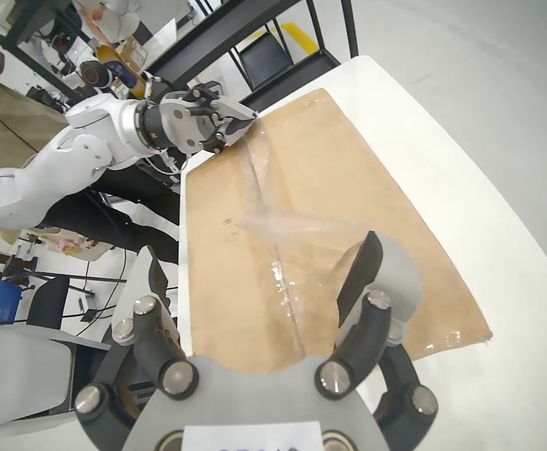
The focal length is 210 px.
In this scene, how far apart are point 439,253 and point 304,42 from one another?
2115 millimetres

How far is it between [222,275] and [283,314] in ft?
0.266

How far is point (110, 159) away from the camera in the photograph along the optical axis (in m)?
0.311

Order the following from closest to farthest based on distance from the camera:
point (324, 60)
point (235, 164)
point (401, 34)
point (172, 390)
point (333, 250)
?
point (172, 390), point (333, 250), point (235, 164), point (324, 60), point (401, 34)

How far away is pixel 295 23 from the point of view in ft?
6.103

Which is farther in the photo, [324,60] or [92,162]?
[324,60]

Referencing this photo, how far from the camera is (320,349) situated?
153mm

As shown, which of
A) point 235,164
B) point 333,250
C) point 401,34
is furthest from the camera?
point 401,34

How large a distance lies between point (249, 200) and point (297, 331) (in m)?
0.141

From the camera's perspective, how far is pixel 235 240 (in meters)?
0.230

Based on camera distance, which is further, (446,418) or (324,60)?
(324,60)

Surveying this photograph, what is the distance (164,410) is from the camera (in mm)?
59

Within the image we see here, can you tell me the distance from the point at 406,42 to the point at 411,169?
1.447 metres

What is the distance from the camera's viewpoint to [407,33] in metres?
1.266

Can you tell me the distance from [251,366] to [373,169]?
0.203 meters

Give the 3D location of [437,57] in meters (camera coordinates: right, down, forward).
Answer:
(0.894, -0.914, 1.113)

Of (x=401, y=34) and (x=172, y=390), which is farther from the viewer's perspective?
(x=401, y=34)

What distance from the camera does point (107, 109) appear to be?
0.888 feet

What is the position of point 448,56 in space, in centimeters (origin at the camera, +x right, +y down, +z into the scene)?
(93.8, -90.2, 108.7)

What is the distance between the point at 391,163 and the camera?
386 millimetres

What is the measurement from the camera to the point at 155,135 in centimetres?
28.8

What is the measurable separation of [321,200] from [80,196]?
0.792 m

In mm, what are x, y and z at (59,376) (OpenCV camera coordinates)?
(-489, 346, 431)
